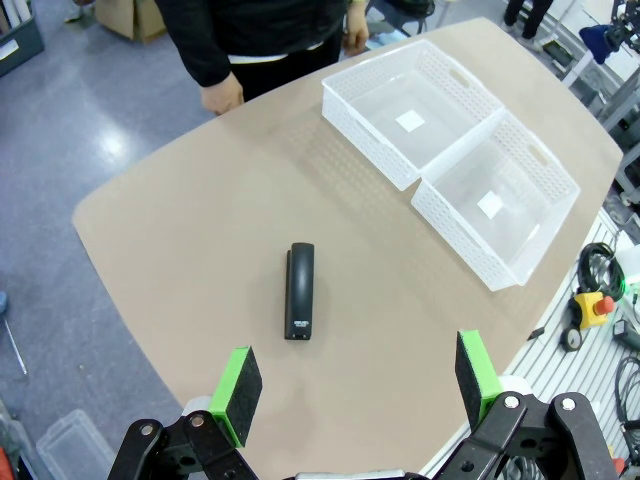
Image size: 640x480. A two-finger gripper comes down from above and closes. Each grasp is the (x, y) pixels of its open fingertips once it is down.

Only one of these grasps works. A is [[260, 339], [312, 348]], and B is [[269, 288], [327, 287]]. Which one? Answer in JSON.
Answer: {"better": "B", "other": "slips"}

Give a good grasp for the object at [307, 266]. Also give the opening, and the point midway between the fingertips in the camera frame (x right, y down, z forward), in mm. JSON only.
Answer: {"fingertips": [[279, 292], [318, 294]], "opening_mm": 48, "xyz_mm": [-26, 60, 444]}

